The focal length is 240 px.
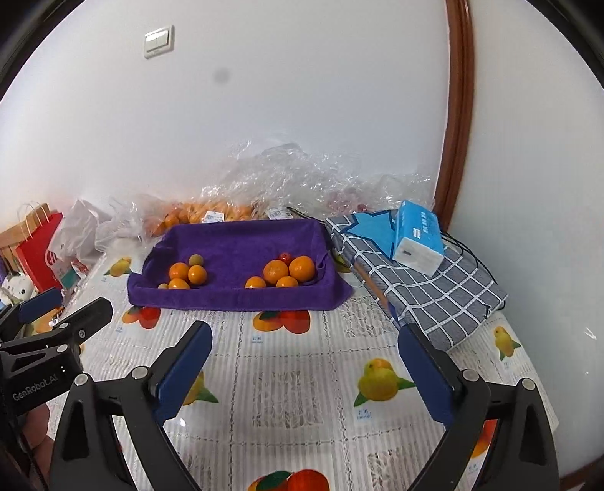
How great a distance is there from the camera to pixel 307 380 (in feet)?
0.83

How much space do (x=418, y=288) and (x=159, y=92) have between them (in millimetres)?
754

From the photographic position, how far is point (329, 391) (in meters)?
0.24

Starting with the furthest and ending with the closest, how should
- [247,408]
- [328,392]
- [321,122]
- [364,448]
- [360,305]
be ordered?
[321,122], [360,305], [328,392], [247,408], [364,448]

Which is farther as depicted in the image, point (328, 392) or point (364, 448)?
point (328, 392)

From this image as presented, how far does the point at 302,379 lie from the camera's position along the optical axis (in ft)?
0.84

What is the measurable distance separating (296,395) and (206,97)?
2.121 ft

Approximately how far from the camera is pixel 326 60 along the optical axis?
450mm

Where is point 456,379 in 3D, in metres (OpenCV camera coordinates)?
(0.056, 0.047, 0.062)

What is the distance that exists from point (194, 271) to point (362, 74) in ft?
1.94

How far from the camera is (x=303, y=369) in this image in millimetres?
269

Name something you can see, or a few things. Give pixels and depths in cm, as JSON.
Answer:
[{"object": "purple towel-lined tray", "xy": [239, 301], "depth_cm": 33.8}, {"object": "blue tissue pack", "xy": [418, 238], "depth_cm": 37.3}, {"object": "folded checked cloth", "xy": [419, 288], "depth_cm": 35.6}]

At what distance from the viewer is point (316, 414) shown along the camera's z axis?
0.22 meters

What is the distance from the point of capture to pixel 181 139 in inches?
20.82

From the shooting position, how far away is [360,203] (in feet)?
1.88

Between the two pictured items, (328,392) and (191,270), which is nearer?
(328,392)

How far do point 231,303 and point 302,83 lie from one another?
0.52 meters

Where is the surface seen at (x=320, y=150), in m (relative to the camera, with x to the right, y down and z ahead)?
(0.046, -0.247, 0.577)
